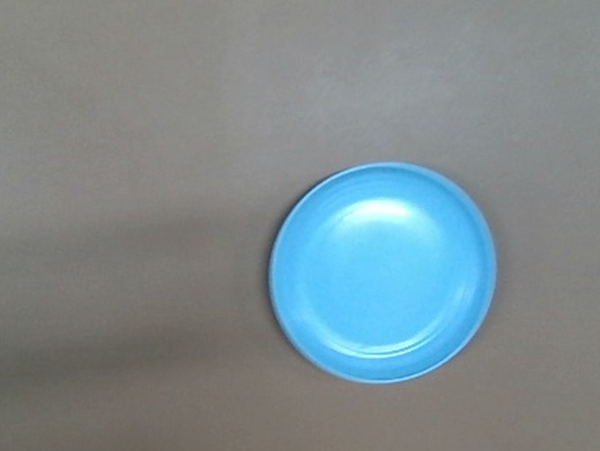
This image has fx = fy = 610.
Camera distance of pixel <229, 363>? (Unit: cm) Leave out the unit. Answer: 56.8
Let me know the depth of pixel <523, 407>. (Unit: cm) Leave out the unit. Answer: 58.2
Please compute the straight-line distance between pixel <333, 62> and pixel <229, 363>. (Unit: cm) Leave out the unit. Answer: 28.8
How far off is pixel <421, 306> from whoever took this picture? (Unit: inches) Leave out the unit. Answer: 22.2
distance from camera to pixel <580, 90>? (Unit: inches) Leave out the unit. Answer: 21.7
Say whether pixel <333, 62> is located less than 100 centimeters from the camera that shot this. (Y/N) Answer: Y
